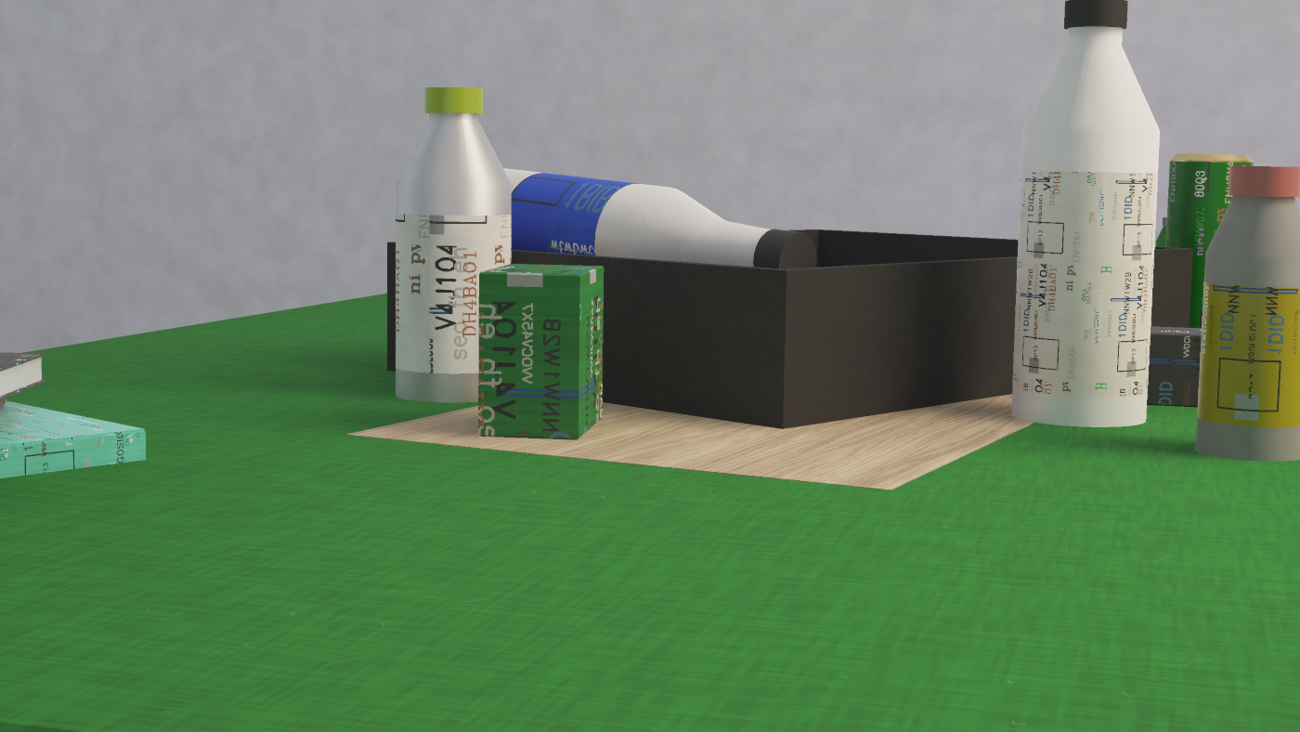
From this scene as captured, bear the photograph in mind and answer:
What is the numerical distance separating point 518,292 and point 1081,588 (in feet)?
1.11

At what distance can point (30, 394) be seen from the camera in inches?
37.00

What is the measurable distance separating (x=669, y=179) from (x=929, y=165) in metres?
0.51

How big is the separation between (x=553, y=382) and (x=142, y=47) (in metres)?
3.38

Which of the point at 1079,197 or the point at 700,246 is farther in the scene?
the point at 700,246

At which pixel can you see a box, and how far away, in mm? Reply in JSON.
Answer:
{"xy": [540, 350], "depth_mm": 813}

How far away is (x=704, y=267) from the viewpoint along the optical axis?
886 millimetres

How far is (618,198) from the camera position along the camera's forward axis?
38.44 inches

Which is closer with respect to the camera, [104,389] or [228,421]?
[228,421]

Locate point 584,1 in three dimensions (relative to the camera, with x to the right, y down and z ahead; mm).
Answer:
(-128, -713, 3554)

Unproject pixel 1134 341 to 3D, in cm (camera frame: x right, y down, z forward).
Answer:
(23.5, -1.2, 88.3)

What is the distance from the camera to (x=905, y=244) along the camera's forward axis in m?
1.28

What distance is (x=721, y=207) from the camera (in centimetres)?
349.3

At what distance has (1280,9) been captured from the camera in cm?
308.5

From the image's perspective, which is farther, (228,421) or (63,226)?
(63,226)

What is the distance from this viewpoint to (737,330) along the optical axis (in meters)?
0.87

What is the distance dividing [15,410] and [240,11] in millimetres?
3203

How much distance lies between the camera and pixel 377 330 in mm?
1304
